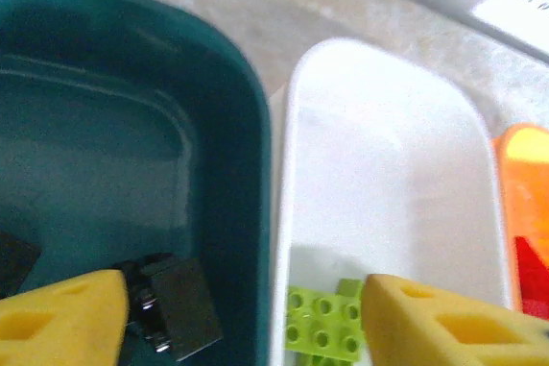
> Horizontally in the photo, is the path from the lime green brick located at 324,321 to the teal tray located at 105,122 to the right or to the left?
left
> If the robot picked up the lime green brick located at 324,321, which way would it have to carry it in the image to reach the teal tray located at 105,122, down or up?
up
> So if the arm pushes the gripper 5 centimetres forward, do the fingertips end up past the lime green brick located at 324,321 or not?
no
